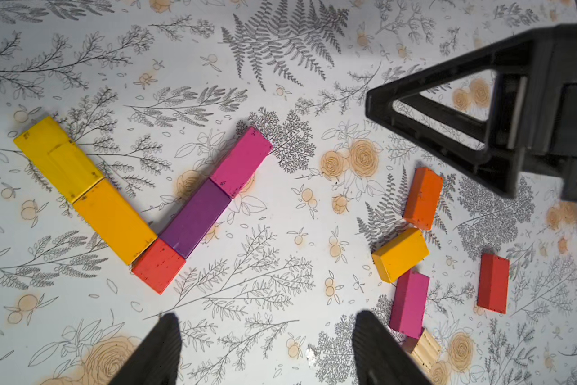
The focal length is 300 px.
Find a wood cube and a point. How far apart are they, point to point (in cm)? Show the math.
Wood cube: pixel (426, 350), depth ≈ 31.6 cm
Point: pixel (158, 266), depth ≈ 24.0 cm
Difference across the image ≈ 27.4 cm
Depth difference = 31.6 - 24.0 = 7.6 cm
Distance = sqrt(difference across the image^2 + depth difference^2) = sqrt(27.4^2 + 7.6^2) = 28.4 cm
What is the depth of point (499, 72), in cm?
13.1
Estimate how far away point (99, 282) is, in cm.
23.8
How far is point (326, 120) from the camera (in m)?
0.325
